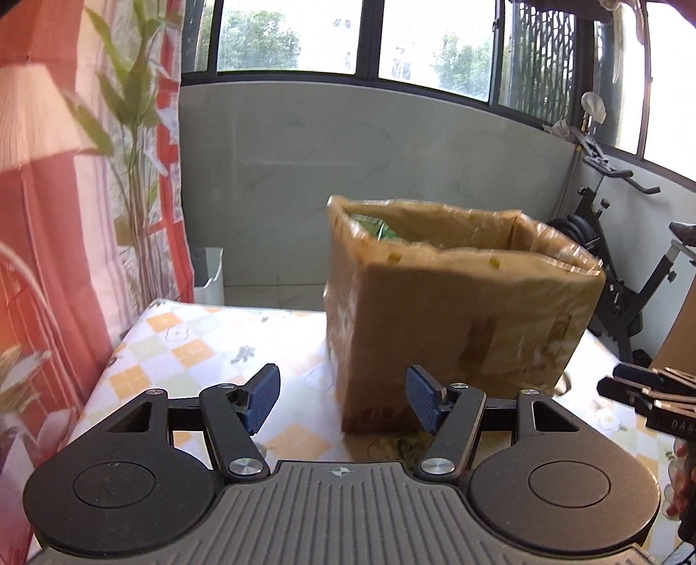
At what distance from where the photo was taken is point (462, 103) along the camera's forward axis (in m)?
1.405

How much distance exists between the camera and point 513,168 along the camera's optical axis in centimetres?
153.0

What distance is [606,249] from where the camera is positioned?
119.2 centimetres

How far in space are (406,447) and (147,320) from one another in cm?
46.0

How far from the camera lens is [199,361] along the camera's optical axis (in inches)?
16.87

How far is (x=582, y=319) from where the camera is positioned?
300mm

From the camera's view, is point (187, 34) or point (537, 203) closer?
point (187, 34)

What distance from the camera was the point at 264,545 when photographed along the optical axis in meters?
0.039

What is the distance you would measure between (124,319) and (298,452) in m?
0.403

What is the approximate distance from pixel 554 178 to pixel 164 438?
2154mm

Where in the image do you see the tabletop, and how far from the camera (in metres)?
[182, 352], 0.438 metres

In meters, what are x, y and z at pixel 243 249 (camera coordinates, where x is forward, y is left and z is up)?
(1.487, 0.464, 0.209)

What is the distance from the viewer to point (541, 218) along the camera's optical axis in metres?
1.708

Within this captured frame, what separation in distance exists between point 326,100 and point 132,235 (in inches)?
41.93

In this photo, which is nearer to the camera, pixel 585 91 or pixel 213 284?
pixel 213 284

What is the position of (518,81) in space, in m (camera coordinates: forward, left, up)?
(1.438, -1.068, 1.287)

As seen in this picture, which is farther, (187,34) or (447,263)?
(187,34)

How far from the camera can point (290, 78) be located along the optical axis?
1228mm
